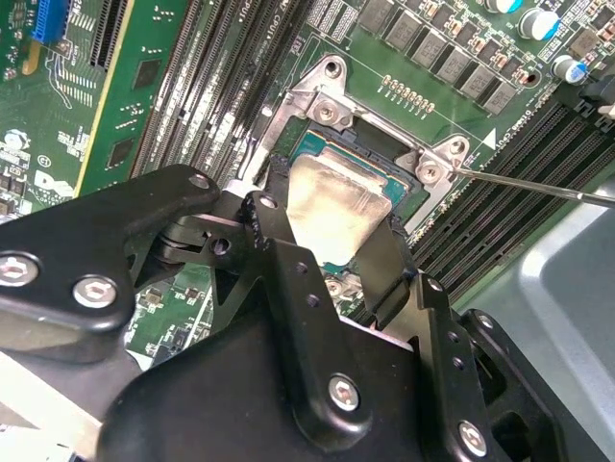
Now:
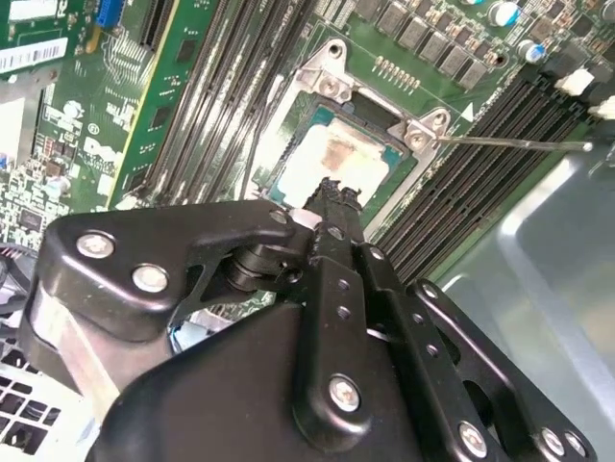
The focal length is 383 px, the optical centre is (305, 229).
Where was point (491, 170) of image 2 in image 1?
[514, 204]
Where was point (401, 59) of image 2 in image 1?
[412, 78]
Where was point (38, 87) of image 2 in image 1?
out of view
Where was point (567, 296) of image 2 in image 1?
[613, 363]
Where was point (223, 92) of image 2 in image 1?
[197, 119]
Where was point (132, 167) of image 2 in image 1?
hidden
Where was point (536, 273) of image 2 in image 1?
[570, 327]
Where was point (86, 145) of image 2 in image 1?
[36, 180]
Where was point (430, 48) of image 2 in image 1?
[449, 67]
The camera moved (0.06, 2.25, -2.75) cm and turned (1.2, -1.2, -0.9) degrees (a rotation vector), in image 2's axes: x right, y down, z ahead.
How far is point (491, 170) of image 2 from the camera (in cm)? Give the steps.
Match in image 1: (514, 204)
Lens distortion: small
With the camera's turn undone = (514, 204) rotated by (-1.2, 1.2, 0.9) degrees = (525, 215)
Parallax in y = 215 - 170 = 45 px
Pixels from centre = 215 - 229 = -14 px
Depth = (focal length · move down - pixels from centre · move ahead) / parallax = (383 · 2.25 - (-14) · (-2.75)) / 45 = (861.75 - 38.5) / 45 = 823.25 / 45 = 18.3 cm
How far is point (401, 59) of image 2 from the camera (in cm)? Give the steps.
Match in image 1: (412, 78)
Lens distortion: small
With the camera's turn undone = (412, 78) rotated by (-1.2, 1.2, 0.9) degrees = (422, 88)
Parallax in y = 88 - 59 = 29 px
Pixels from centre = 88 - 229 = -141 px
Depth = (focal length · move down - pixels from centre · move ahead) / parallax = (383 · 2.25 - (-141) · (-2.75)) / 29 = (861.75 - 387.75) / 29 = 474 / 29 = 16.3 cm
